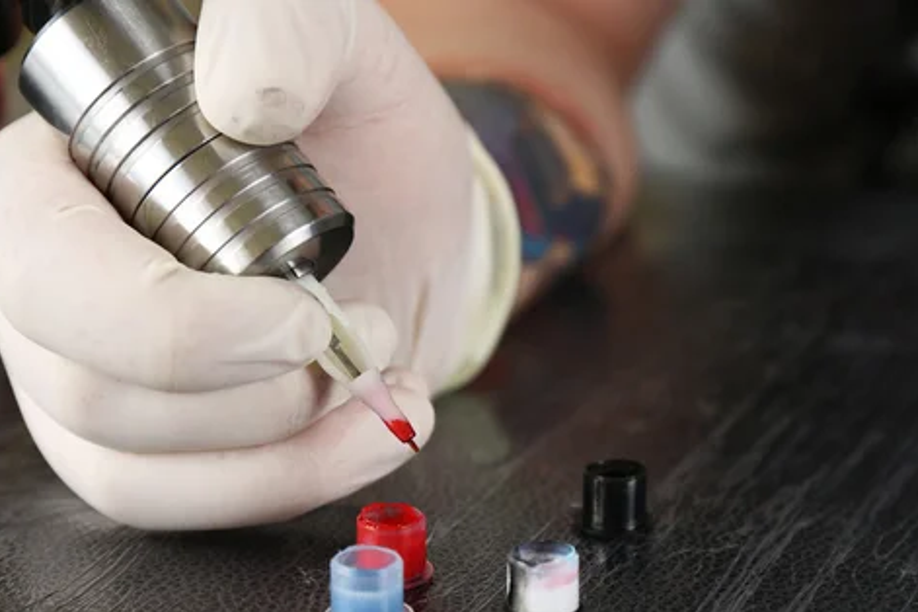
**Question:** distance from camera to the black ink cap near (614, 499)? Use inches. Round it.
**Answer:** approximately 13 in

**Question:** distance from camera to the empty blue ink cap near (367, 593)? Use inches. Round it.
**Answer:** approximately 12 in

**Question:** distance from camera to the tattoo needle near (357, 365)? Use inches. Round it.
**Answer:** approximately 13 in

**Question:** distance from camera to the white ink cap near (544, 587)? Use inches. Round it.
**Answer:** approximately 12 in

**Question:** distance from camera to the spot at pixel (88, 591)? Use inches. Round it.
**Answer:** approximately 13 in

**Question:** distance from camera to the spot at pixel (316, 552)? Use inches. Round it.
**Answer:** approximately 13 in

